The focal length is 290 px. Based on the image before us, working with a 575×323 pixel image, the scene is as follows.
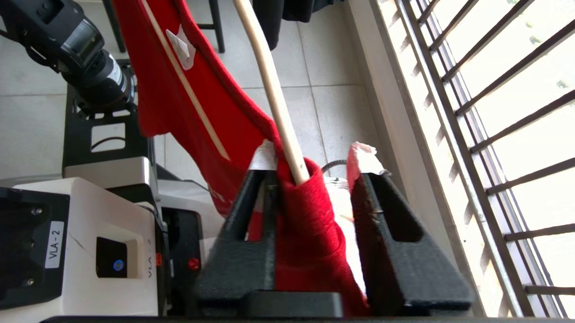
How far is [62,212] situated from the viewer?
257 millimetres

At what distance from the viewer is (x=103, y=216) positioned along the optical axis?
32.0 centimetres

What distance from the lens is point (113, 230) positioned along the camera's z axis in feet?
1.19

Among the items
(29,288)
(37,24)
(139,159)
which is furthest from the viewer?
(139,159)

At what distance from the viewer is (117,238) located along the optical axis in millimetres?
409

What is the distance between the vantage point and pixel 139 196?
0.49 metres

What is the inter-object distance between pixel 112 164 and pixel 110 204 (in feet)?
0.59

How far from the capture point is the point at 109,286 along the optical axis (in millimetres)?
305

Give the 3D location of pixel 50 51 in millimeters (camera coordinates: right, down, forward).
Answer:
(-314, -147, 389)

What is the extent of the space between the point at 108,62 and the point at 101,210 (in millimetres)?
279

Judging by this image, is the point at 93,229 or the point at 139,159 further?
the point at 139,159

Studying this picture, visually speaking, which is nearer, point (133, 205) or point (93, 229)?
point (93, 229)

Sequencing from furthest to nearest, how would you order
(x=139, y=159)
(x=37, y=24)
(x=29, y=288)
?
(x=139, y=159)
(x=37, y=24)
(x=29, y=288)

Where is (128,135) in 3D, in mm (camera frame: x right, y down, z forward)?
(-279, -48, 512)

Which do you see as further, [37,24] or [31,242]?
[37,24]

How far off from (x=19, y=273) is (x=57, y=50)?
0.980 feet

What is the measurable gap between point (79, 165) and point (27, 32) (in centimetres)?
20.6

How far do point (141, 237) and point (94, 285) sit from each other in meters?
0.15

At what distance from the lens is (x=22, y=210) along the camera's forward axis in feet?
0.79

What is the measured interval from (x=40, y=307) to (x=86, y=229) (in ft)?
0.23

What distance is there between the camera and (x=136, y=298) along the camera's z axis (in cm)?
37.1

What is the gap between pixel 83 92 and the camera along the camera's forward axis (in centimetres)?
47.8

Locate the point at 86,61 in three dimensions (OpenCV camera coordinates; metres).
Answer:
(-0.292, -0.147, 0.424)
